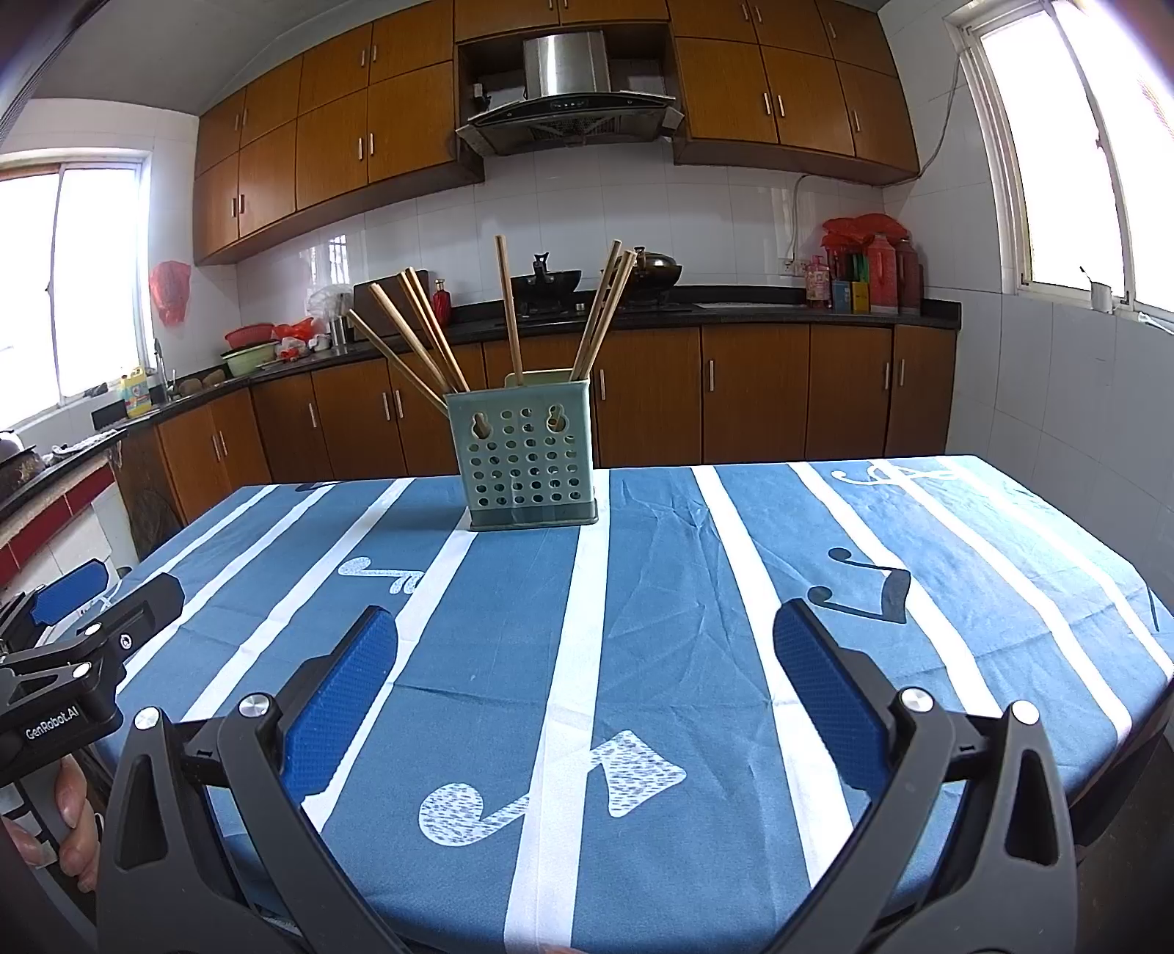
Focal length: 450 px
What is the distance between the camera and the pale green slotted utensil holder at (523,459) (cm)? approximately 41.4cm
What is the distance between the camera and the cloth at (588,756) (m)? approximately 0.205m
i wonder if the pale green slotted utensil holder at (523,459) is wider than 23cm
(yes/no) no
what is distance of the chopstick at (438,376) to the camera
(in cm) approximately 37.8cm
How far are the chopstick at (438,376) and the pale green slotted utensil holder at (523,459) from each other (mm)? approximately 108mm
